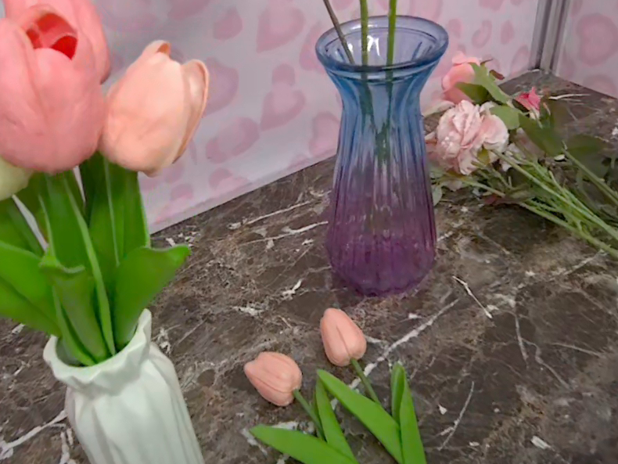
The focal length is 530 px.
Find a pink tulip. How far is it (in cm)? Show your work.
Location: (155, 102)
Opposite edges: (124, 167), (176, 62)
Size in pixels = sqrt((176 - 124)^2 + (167 - 62)^2) = 117 px
Physical size ≈ 3.8 cm
Distance from the camera = focal length * physical size / size in pixels = 530 * 3.8 / 117 = 17.2 cm
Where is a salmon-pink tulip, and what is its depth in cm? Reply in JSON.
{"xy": [274, 376], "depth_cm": 41.7}
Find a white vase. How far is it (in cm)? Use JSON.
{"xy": [123, 405], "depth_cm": 25.8}
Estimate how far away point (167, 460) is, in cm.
28.7
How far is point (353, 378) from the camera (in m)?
0.441
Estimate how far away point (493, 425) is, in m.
0.393
